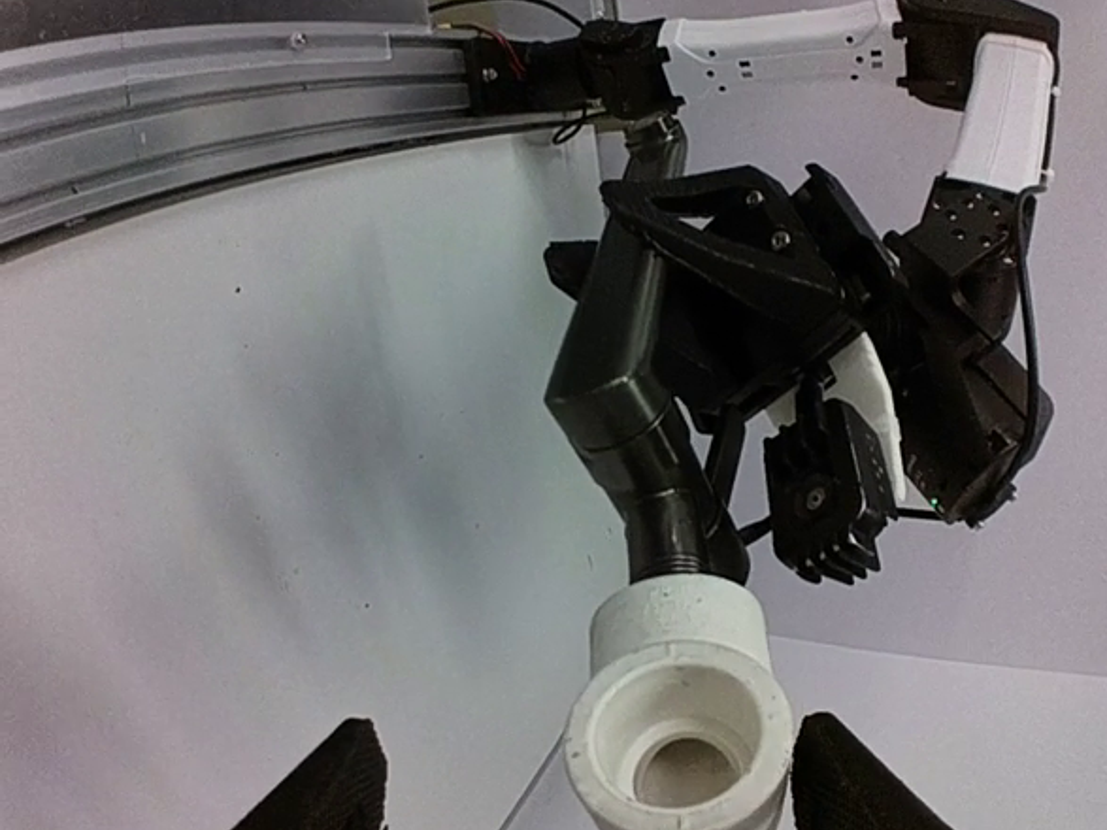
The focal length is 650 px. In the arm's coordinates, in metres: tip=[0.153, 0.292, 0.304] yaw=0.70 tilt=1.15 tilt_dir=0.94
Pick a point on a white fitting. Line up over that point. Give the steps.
White fitting: pixel (681, 721)
Spot straight below the gripper: (604, 747)
Offset right in the picture ≈ 0.014 m
Offset up in the picture ≈ -0.003 m
Picture right, in the arm's axes = (cos(yaw), sin(yaw)) = (cos(0.70), sin(0.70)) = (0.765, 0.644)
Picture up, in the arm's axes = (-sin(yaw), cos(yaw)) = (-0.644, 0.765)
Move = offset right * picture right + offset up * picture up = 0.014 * (0.765, 0.644) + (-0.003) * (-0.644, 0.765) = (0.013, 0.007) m
New position = tip + move = (0.153, 0.292) + (0.013, 0.007) = (0.166, 0.299) m
Distance to move = sqrt(0.013^2 + 0.007^2) = 0.015 m
Already lined up (within 0.02 m)? 0.015 < 0.02, so yes
